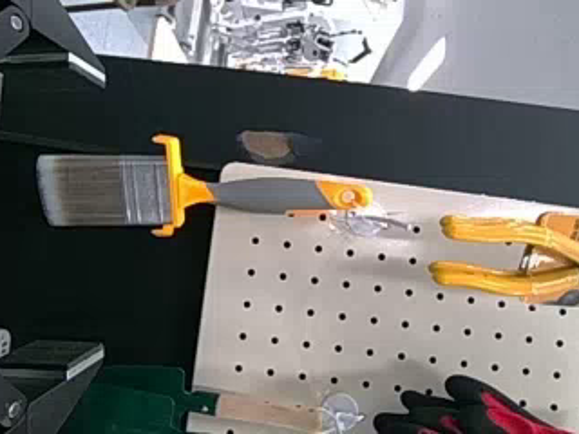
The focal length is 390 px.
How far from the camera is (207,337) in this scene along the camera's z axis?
354mm

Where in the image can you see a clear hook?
[355, 221]

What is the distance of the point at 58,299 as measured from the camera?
39.8 centimetres

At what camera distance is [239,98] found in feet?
1.346

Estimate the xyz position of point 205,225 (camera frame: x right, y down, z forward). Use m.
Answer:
(-0.086, 0.008, 0.400)

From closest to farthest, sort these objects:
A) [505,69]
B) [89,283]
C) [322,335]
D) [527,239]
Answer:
[527,239], [322,335], [89,283], [505,69]

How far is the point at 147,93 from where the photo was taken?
0.410 metres

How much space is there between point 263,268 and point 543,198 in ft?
0.968

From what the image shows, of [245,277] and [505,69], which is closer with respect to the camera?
[245,277]

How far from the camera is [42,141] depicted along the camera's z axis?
37.9 cm

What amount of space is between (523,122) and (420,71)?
201.9cm

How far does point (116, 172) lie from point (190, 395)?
0.637ft

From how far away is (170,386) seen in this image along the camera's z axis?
329 millimetres

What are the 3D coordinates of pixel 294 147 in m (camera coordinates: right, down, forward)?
(0.005, -0.072, 0.407)

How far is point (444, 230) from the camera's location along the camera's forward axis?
0.278 m

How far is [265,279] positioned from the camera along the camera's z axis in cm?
35.7

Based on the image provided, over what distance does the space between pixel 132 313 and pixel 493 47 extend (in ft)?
7.757

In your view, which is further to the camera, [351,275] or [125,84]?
[125,84]
